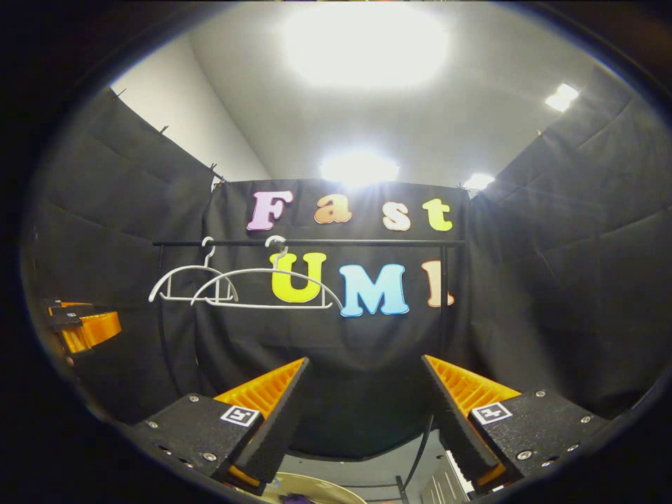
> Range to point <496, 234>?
92.7 cm
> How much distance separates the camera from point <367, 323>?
99.7 cm
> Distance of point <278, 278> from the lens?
115.5 cm
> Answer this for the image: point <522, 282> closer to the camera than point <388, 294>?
Yes
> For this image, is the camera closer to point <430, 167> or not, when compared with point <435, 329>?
No
